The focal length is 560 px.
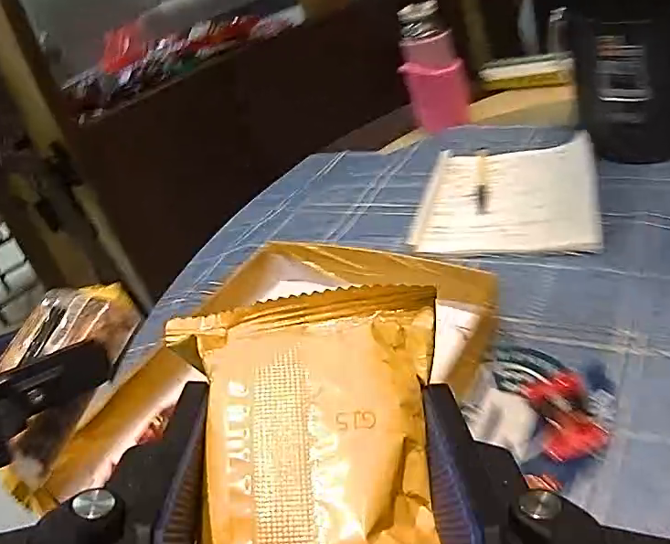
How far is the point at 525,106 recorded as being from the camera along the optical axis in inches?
31.25

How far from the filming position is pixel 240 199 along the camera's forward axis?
1552 millimetres

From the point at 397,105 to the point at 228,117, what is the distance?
549mm

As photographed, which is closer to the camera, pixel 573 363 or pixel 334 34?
pixel 573 363

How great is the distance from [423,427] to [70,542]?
6.8 cm

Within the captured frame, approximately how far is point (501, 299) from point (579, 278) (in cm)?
6.9

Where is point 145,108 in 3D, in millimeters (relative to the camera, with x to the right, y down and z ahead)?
(-478, -412, 1326)

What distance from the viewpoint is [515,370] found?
376 mm

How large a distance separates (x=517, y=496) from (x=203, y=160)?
1464mm

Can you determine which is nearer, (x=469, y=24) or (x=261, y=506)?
(x=261, y=506)

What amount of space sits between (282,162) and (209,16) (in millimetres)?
486

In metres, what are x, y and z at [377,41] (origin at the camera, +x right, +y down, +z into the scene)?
(0.131, -0.683, 1.576)

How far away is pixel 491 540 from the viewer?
2.87 inches

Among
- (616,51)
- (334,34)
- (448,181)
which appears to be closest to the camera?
(616,51)

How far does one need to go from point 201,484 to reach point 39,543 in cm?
3.7

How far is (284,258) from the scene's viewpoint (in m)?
0.522

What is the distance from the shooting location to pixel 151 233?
57.92 inches

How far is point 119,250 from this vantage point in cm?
146.5

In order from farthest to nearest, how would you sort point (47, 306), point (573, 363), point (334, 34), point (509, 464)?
point (334, 34), point (573, 363), point (47, 306), point (509, 464)

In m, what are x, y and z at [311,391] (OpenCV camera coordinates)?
(-0.005, 0.024, 0.110)

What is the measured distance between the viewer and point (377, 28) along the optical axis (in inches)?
61.44

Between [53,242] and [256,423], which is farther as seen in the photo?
[53,242]

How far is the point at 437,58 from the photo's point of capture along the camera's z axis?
73.6 cm
